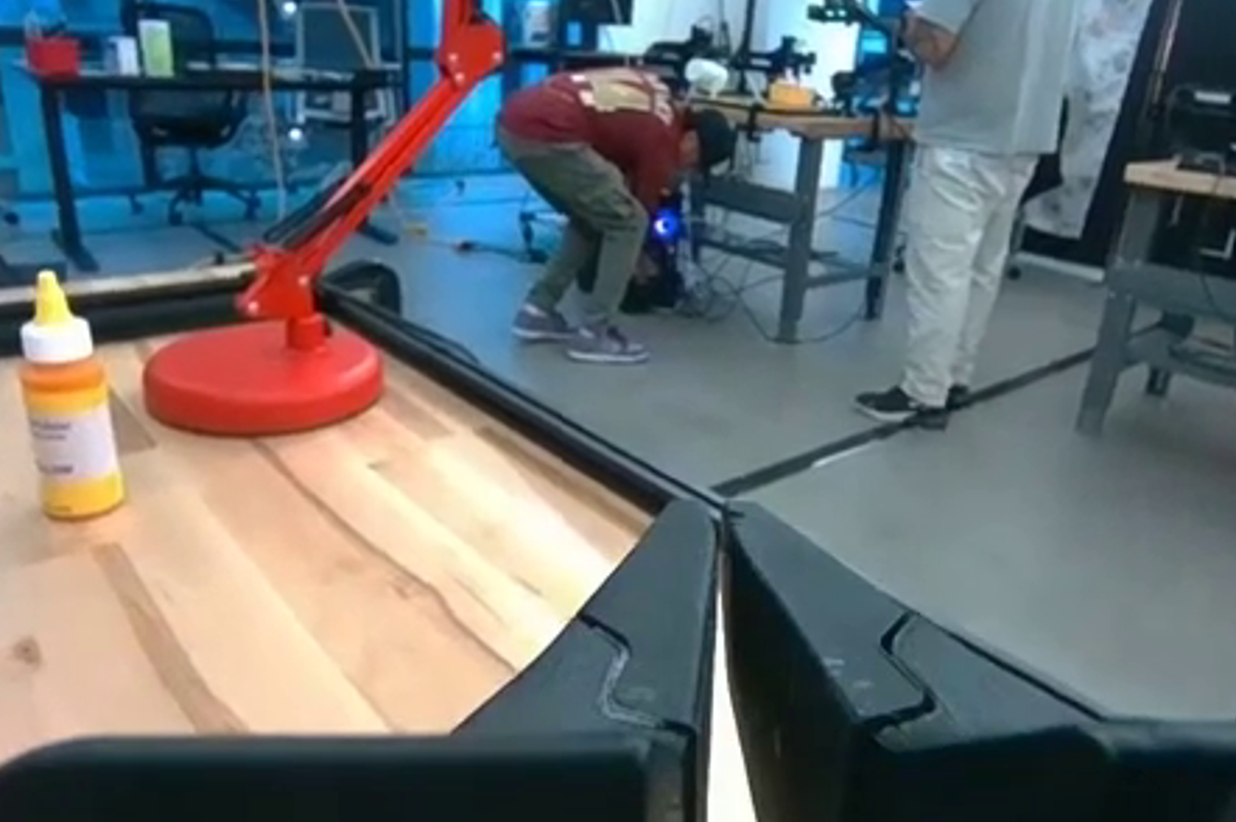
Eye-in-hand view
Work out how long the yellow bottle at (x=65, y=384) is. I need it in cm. 11.8 cm
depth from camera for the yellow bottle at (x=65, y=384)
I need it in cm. 42.5 cm
